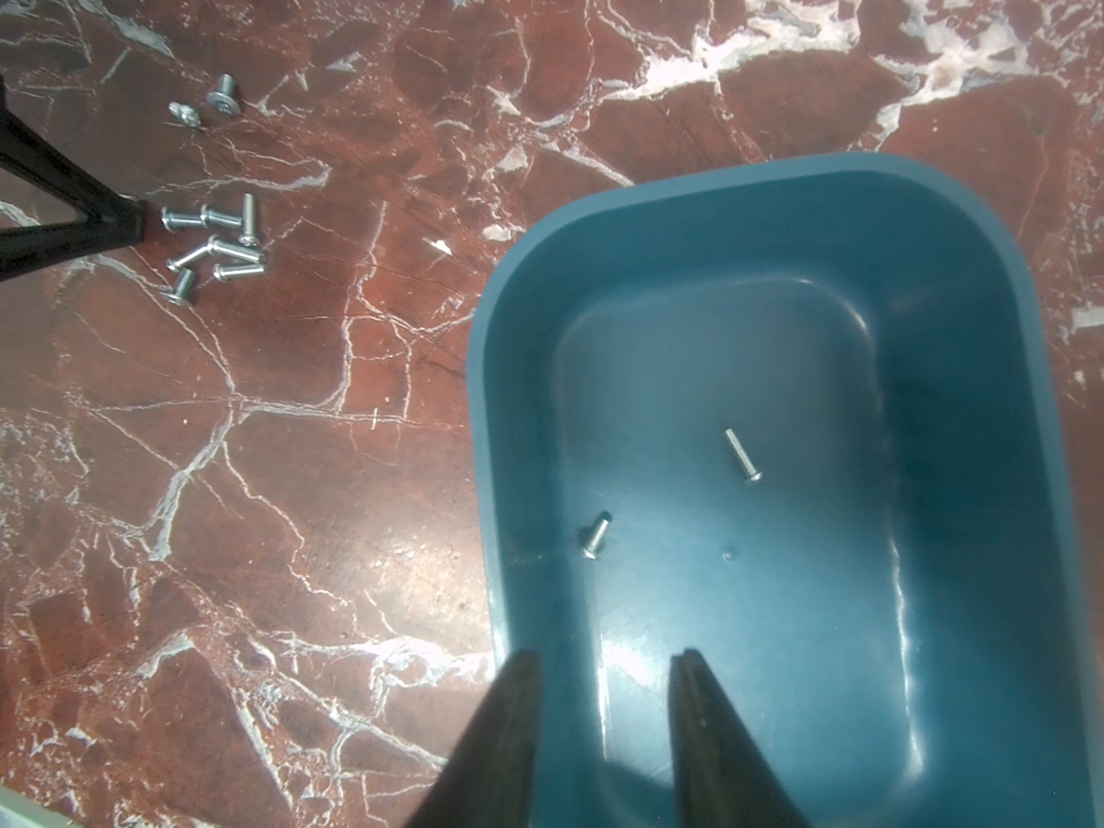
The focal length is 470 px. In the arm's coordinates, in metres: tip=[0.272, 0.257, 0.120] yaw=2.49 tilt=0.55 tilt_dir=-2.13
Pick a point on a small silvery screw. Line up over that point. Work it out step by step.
Small silvery screw: pixel (748, 470)
Spot straight below the gripper: (619, 557)
Offset right in the picture ≈ 0.055 m
Offset up in the picture ≈ 0.035 m
Picture right, in the arm's axes = (cos(yaw), sin(yaw)) = (cos(2.49), sin(2.49)) = (-0.795, 0.606)
Picture up, in the arm's axes = (-sin(yaw), cos(yaw)) = (-0.606, -0.795)
Move = offset right × picture right + offset up × picture up = 0.055 × (-0.795, 0.606) + 0.035 × (-0.606, -0.795) = (-0.065, 0.006) m
New position = tip + move = (0.272, 0.257) + (-0.065, 0.006) = (0.207, 0.263) m
Length of the move = √((-0.065)² + 0.006²) = 0.065 m
Lined up already (within 0.02 m)? 0.065 ≥ 0.02, so no
